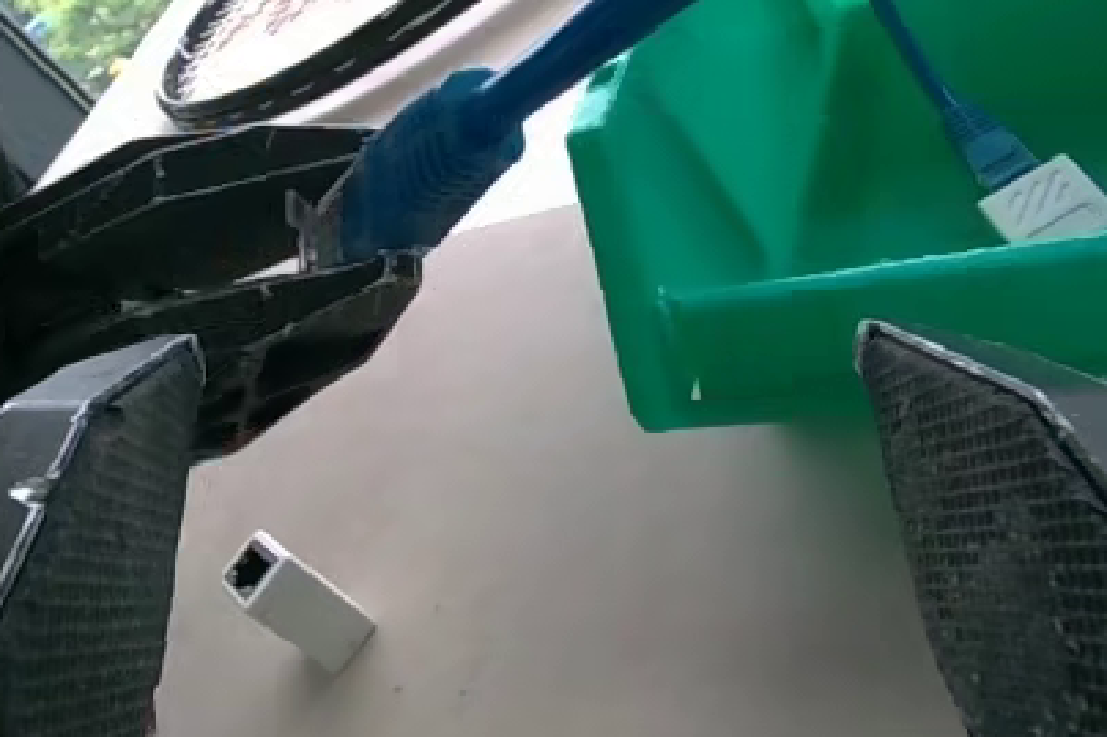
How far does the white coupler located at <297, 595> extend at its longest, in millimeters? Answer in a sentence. The longest side of the white coupler located at <297, 595> is approximately 39 mm.
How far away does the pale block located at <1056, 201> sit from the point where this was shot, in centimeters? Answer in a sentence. Seen from the camera, the pale block located at <1056, 201> lies at a depth of 20 cm.
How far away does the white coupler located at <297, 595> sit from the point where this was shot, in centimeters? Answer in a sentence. The estimated depth of the white coupler located at <297, 595> from the camera is 26 cm.
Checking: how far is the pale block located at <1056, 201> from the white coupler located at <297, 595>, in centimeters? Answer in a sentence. The white coupler located at <297, 595> lies at a distance from the pale block located at <1056, 201> of about 18 cm.
